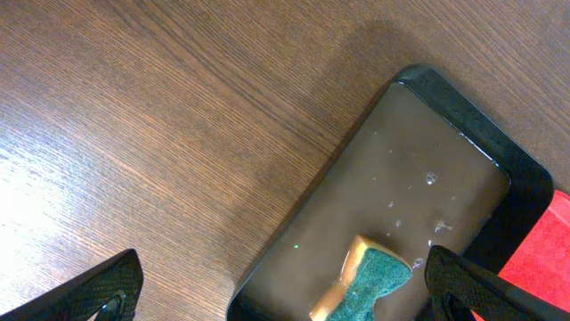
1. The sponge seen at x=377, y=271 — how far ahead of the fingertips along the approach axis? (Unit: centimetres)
11.4 centimetres.
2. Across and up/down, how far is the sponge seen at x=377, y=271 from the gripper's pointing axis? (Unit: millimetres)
81 millimetres right and 126 millimetres down.
